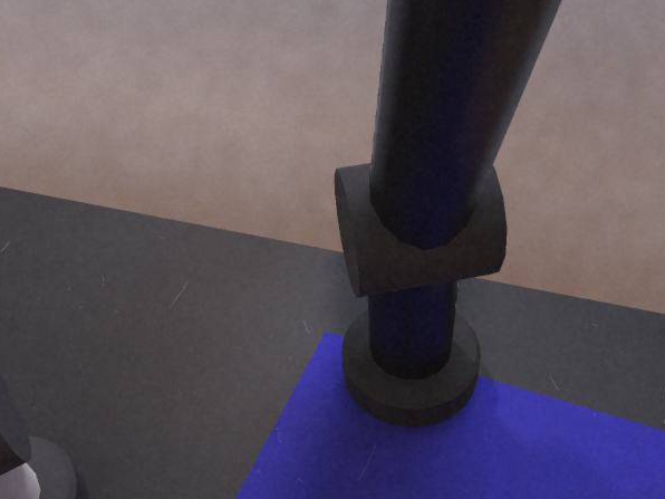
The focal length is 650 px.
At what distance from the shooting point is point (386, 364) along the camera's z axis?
500 mm

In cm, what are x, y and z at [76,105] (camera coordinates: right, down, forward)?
(-38.3, -21.5, 97.8)

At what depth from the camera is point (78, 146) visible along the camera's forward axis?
104.0 cm

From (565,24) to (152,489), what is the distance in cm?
58.3

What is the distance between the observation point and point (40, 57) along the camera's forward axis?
36.80 inches

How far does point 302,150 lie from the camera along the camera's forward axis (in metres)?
0.891

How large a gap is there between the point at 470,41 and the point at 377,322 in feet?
0.892

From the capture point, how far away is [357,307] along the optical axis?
608 mm

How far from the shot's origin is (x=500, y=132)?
30.0 centimetres

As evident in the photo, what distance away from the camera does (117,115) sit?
0.963 meters

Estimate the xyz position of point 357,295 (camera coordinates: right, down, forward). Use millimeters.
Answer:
(17, 30, 421)

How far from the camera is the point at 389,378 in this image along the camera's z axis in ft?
1.655

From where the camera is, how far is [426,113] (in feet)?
0.913

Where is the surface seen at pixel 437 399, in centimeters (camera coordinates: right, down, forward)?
(8.1, 11.4, 48.9)
